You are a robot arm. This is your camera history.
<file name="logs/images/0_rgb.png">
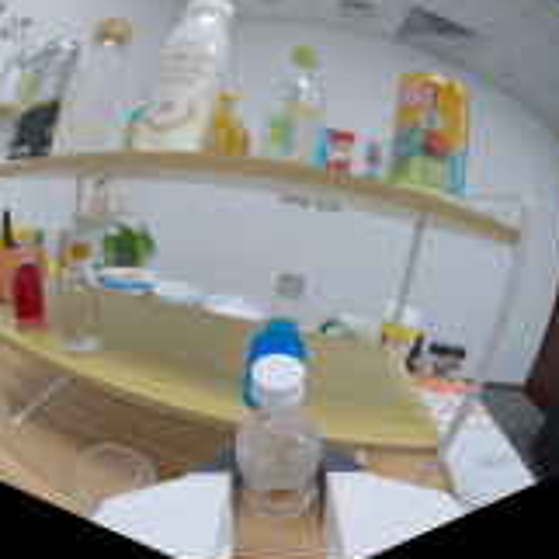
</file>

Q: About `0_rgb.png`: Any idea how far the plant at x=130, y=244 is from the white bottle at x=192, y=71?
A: As the crow flies, the plant at x=130, y=244 to the white bottle at x=192, y=71 is 1366 millimetres.
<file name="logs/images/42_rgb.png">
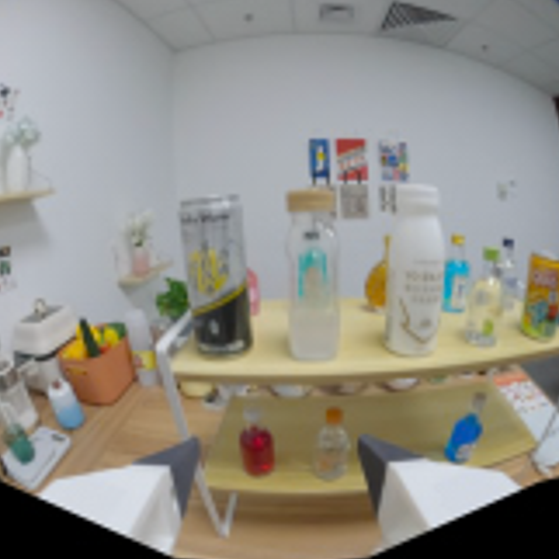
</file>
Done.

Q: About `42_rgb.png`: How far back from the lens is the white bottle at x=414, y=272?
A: Along the camera's viewing axis, the white bottle at x=414, y=272 is 232 millimetres out.
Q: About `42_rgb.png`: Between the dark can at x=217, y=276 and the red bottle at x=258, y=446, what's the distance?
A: The Euclidean distance from the dark can at x=217, y=276 to the red bottle at x=258, y=446 measures 194 millimetres.
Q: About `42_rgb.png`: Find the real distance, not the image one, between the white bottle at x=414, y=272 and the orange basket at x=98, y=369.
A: The 3D distance between the white bottle at x=414, y=272 and the orange basket at x=98, y=369 comes to 716 millimetres.
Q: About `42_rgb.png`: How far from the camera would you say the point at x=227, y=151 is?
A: The point at x=227, y=151 is at a depth of 1923 millimetres.
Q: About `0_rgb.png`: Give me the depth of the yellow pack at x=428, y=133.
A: Looking through the camera, the yellow pack at x=428, y=133 is about 156 millimetres away.
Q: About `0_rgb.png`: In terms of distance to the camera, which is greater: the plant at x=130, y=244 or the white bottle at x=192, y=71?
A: Between the plant at x=130, y=244 and the white bottle at x=192, y=71, the object deeper in the scene is the plant.
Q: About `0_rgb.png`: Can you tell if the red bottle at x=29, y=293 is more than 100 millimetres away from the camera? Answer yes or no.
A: Yes.
